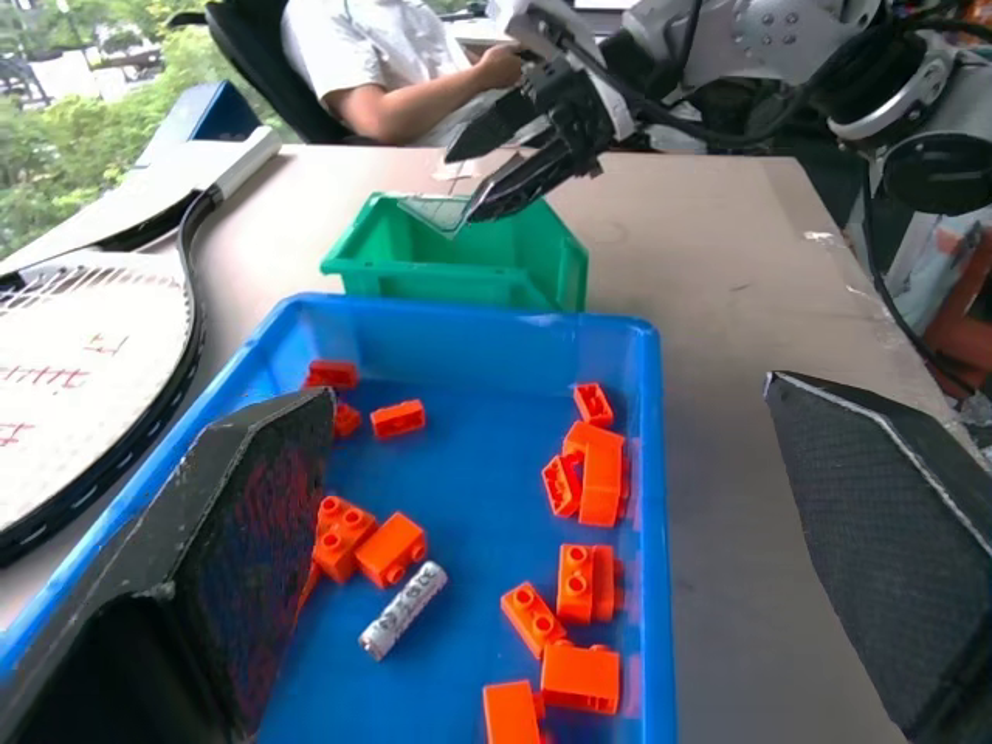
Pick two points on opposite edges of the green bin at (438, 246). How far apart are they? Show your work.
True span ~ 17.0 cm
Endpoints: (340, 239), (586, 258)
Apparent span = sqrt((586 - 340)**2 + (258 - 239)**2) = 247 px
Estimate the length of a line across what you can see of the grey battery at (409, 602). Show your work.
True span ~ 4.5 cm
Endpoints: (368, 650), (440, 568)
Apparent span = sqrt((440 - 368)**2 + (650 - 568)**2) = 109 px
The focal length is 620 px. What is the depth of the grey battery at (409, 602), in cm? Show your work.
Depth = focal length * true span / apparent span = 620 * 4.5 / 109 = 25.6 cm
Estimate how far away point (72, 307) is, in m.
0.488
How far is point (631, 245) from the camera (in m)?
0.535
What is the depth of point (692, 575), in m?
0.284
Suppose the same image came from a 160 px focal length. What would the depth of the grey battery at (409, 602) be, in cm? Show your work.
Depth = focal length * true span / apparent span = 160 * 4.5 / 109 = 6.6 cm
